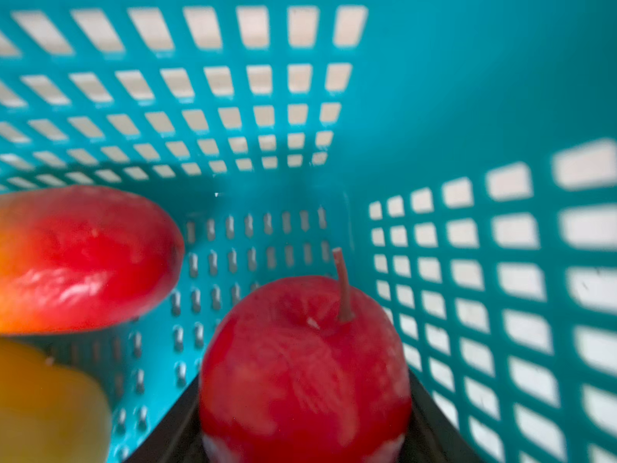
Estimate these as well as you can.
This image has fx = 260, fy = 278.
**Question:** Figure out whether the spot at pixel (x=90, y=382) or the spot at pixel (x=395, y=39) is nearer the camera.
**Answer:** the spot at pixel (x=395, y=39)

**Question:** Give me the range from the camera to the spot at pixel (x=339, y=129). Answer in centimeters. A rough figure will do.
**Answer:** around 9 cm

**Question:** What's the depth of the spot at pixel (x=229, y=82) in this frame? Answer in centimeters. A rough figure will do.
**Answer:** around 7 cm

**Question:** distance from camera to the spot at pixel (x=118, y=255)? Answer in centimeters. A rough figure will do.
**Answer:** around 8 cm

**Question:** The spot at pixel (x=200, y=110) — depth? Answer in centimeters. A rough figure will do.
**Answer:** around 8 cm

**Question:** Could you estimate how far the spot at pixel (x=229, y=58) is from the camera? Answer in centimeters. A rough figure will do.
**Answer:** around 6 cm

